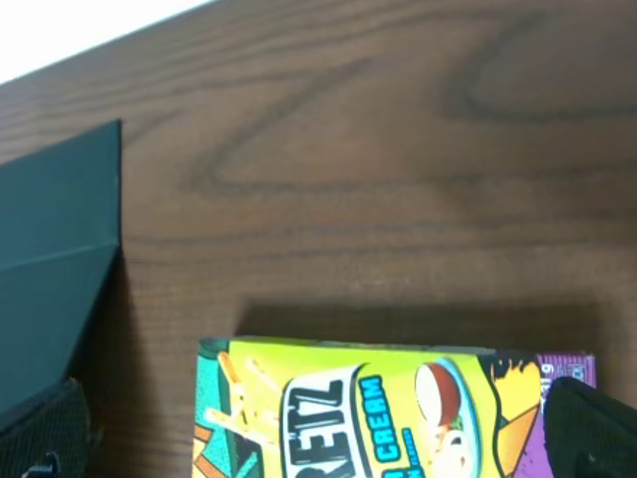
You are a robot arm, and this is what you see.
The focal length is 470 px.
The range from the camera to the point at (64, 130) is 306 millimeters.
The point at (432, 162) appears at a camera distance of 197 millimeters.
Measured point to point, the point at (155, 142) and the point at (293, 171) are 96 millimeters apart.
